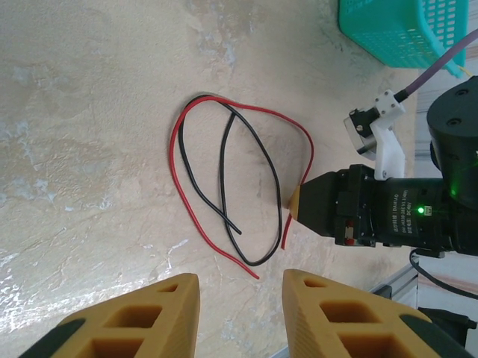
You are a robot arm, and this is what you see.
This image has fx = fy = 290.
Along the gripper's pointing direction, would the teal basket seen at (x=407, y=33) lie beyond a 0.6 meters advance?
No.
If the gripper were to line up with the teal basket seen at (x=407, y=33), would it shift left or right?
Right.
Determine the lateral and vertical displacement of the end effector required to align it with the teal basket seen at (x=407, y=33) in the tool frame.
Right 0.195 meters; up 0.075 meters.
